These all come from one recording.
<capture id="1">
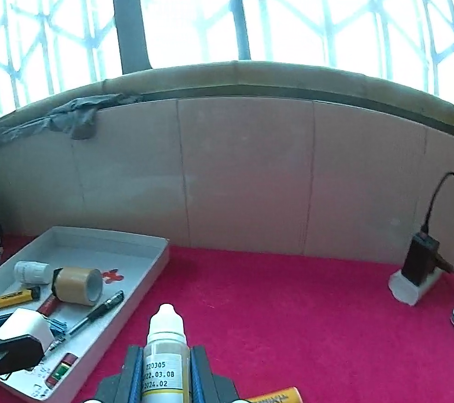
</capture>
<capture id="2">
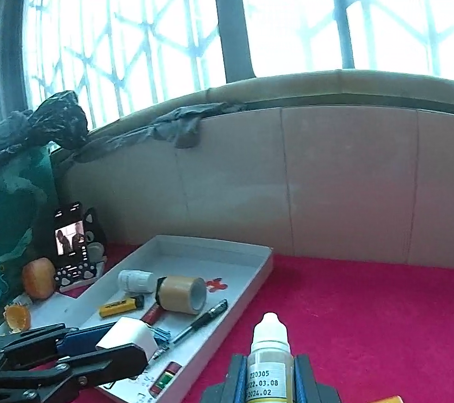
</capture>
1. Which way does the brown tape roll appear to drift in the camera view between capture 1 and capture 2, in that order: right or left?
right
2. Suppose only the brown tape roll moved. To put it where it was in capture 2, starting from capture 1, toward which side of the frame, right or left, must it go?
right
